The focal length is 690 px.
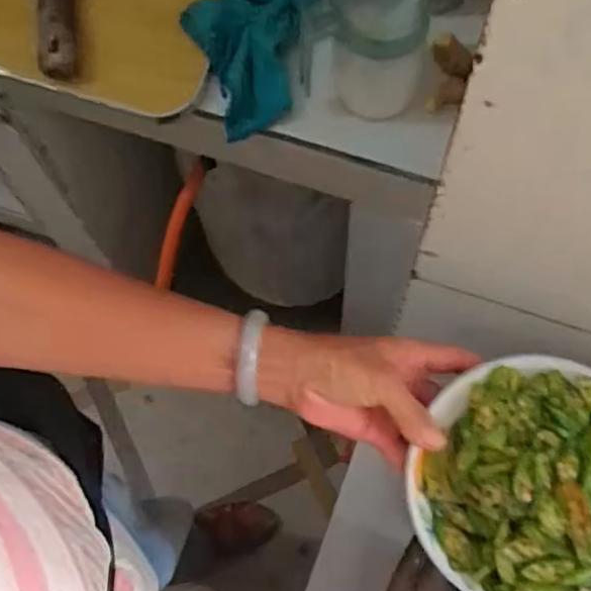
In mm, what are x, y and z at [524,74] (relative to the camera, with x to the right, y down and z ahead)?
(107, -98, 337)

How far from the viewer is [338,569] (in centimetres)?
74.0

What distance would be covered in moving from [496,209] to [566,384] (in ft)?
0.42

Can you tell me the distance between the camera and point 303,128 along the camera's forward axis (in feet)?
2.11

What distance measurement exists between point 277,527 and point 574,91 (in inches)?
42.43

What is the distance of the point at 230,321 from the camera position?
44.4cm

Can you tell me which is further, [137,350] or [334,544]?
[334,544]

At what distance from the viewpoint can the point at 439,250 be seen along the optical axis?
512 millimetres

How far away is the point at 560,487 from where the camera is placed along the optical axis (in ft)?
1.33

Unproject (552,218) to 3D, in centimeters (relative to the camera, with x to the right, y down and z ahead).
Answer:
(15.8, -4.3, 42.7)

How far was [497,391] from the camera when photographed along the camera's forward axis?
0.45m

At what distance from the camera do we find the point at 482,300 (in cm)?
55.7

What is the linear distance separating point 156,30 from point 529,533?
1.762 ft

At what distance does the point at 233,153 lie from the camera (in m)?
0.69

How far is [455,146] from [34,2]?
0.46m

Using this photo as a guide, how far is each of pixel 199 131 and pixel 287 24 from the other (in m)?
0.12

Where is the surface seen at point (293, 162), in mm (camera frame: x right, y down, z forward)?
(0, -116, 670)

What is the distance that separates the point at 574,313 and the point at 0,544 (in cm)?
42.7

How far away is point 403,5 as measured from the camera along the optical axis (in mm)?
583
